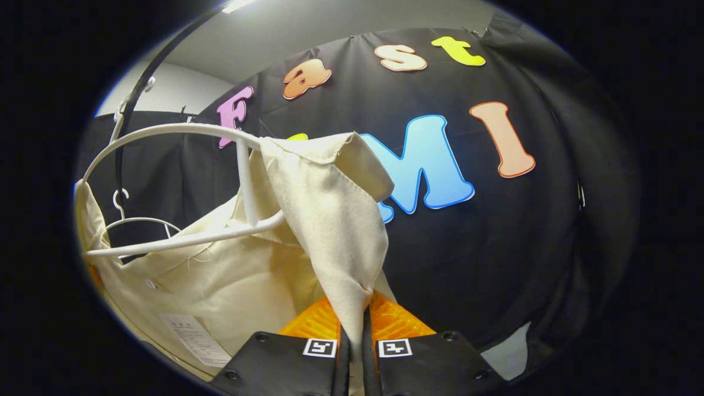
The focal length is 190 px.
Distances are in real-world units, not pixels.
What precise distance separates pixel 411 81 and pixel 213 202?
1001 millimetres

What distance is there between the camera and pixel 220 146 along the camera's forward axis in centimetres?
72.5

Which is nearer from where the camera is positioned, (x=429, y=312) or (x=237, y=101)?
(x=429, y=312)

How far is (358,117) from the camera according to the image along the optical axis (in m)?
0.56

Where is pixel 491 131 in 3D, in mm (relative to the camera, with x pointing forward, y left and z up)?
(446, -440, 247)

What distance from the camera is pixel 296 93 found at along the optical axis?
2.070ft

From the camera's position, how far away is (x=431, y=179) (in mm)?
500

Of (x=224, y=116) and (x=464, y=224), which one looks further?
(x=224, y=116)

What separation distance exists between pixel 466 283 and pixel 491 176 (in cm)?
40.0

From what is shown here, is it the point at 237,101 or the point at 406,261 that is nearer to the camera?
the point at 406,261

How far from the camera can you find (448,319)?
1.613ft

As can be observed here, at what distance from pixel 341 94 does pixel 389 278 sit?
2.359ft

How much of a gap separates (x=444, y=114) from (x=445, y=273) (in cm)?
56.3

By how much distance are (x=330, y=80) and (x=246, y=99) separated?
0.45 metres

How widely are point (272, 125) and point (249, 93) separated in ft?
1.07

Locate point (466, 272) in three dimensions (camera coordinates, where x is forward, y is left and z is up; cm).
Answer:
(47.8, -36.3, -26.5)

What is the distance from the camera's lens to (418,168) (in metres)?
0.51

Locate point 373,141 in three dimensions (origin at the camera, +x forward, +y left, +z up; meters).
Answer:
(0.543, -0.064, 0.192)

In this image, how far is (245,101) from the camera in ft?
2.31

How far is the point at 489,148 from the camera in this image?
1.482ft

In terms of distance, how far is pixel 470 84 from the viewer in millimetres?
458
